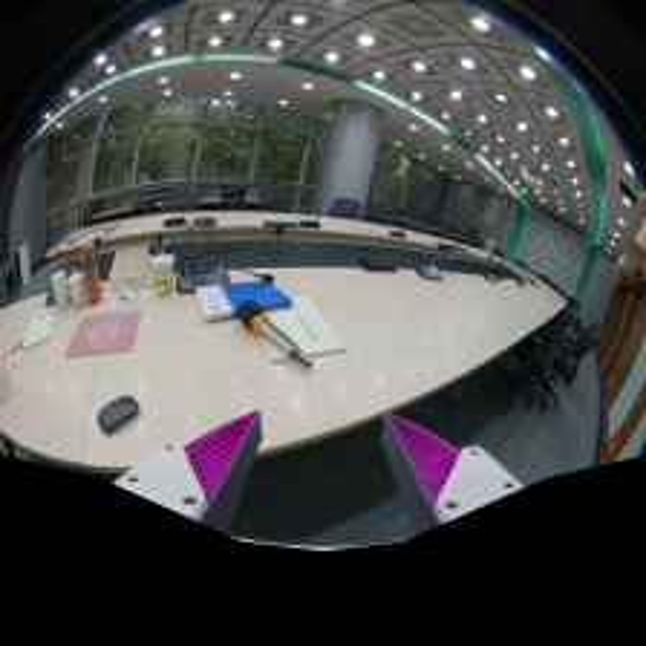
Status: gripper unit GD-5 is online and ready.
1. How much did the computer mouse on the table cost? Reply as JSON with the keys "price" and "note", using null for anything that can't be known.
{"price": null, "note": "The photo does not show what the mouse cost."}
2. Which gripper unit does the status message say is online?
The status message says unit GD-5 is online.
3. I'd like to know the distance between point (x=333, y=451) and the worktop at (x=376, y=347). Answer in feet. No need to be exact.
about 3 feet
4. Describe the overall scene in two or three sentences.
This is a fisheye view of a large meeting room with long pale tables, dark chairs, big windows and many ceiling lights. On the nearest table are a microphone, some papers and booklets, a computer mouse, a cup and other small items. Two gripper fingers reach in at the bottom of the view.
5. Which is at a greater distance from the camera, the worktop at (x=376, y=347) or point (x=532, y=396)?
point (x=532, y=396)
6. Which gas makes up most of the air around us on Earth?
Nitrogen
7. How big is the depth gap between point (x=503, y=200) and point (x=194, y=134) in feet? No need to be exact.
about 9 feet
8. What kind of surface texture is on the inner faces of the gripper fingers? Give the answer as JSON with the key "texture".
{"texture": "ridged"}
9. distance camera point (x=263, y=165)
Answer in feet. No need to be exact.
about 16 feet
